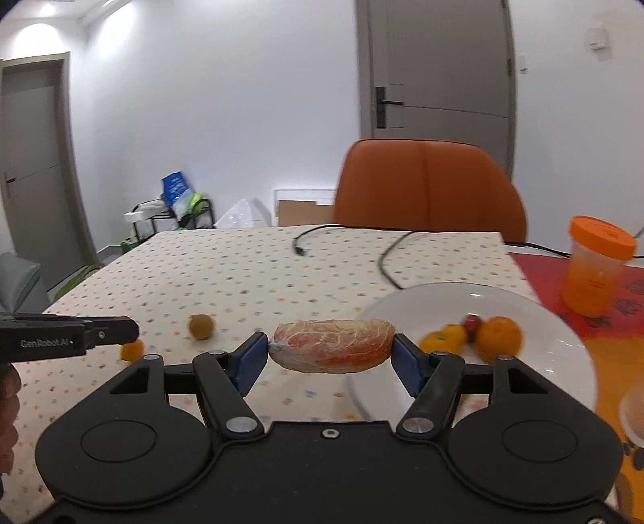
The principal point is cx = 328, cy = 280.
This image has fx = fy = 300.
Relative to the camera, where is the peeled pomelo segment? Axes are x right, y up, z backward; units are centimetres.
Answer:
(-0.8, -3.4, -12.3)
